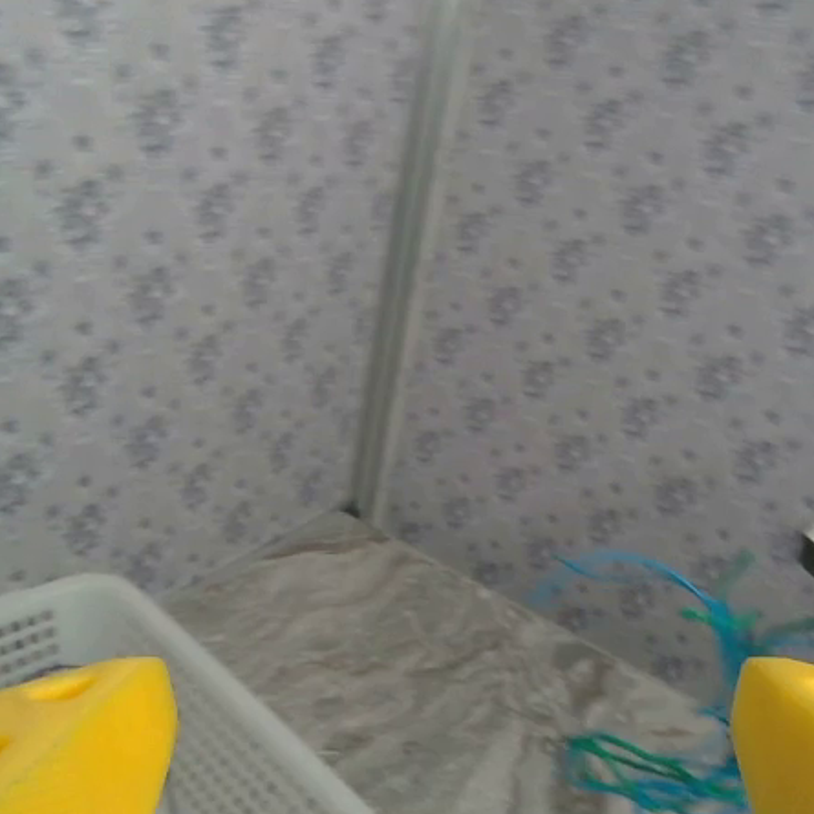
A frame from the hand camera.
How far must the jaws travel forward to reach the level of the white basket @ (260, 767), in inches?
9.3 inches from the fingertips.

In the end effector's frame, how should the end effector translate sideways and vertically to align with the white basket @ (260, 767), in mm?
Move 116 millimetres to the left and 305 millimetres down.

